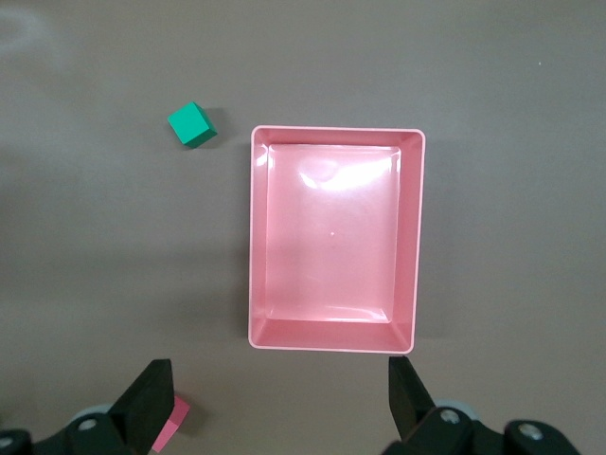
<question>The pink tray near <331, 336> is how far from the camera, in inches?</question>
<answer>22.7 inches</answer>
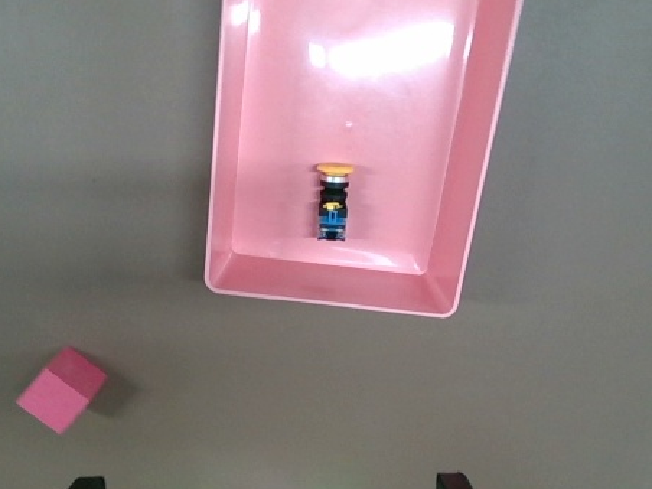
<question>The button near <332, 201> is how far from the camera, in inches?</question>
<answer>22.2 inches</answer>
